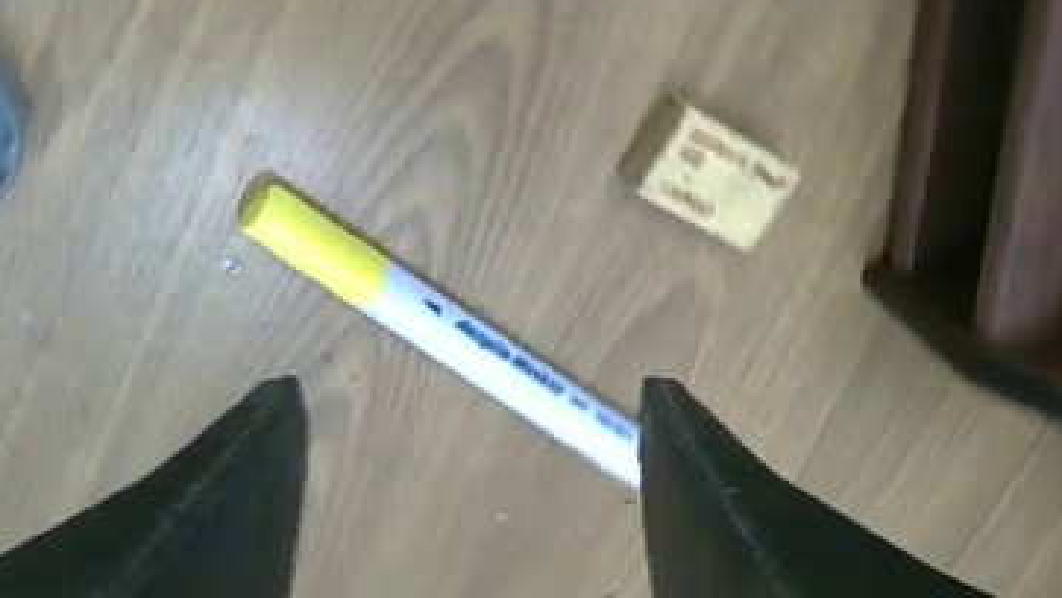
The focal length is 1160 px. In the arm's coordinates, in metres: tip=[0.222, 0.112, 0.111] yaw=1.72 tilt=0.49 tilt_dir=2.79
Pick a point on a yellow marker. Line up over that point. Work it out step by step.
Yellow marker: at (321, 247)
Where the gripper would land: (360, 144)
Gap right in the picture ≈ -0.011 m
Gap up in the picture ≈ -0.019 m
Picture right, in the arm's axes = (cos(yaw), sin(yaw)) = (cos(1.72), sin(1.72)) = (-0.149, 0.989)
Picture up, in the arm's axes = (-sin(yaw), cos(yaw)) = (-0.989, -0.149)
Move = gap right × picture right + gap up × picture up = -0.011 × (-0.149, 0.989) + (-0.019) × (-0.989, -0.149) = (0.020, -0.008) m
Goal = tip + move = (0.222, 0.112) + (0.020, -0.008) = (0.242, 0.104) m
Length of the move = √(0.020² + (-0.008)²) = 0.022 m
Lined up before the move (within 0.02 m)? 0.022 ≥ 0.02, so no
